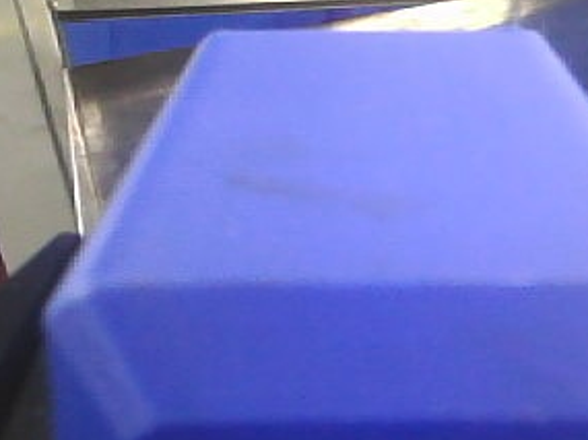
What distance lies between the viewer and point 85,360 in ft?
0.229

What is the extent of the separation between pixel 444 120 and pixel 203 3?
1.579 ft

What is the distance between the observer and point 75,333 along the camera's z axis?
70 millimetres

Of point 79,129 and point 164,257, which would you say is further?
point 79,129

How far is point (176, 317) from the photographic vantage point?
7.0 cm

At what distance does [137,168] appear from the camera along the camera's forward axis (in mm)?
87

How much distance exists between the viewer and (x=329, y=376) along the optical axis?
0.069 metres

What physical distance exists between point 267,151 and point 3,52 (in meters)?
0.472

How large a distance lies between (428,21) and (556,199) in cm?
51.7

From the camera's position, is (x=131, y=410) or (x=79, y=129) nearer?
(x=131, y=410)

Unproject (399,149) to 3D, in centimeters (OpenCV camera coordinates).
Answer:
(0.9, -0.6, 9.0)

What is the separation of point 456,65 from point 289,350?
0.164 ft

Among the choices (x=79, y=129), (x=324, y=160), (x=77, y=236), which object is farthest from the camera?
(x=79, y=129)

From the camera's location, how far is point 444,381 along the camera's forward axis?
69mm

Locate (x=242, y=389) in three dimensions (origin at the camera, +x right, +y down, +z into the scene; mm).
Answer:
(-3, 11, 69)

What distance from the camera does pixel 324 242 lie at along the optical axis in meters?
0.075

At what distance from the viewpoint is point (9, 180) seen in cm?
58.6

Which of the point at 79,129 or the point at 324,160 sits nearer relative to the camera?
the point at 324,160

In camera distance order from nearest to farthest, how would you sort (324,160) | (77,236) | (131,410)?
1. (131,410)
2. (324,160)
3. (77,236)

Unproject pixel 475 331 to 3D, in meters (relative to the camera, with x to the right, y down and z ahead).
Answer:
(0.012, 0.008, 0.070)

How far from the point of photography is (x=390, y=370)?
0.229 ft

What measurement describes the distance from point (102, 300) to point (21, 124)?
0.514 metres
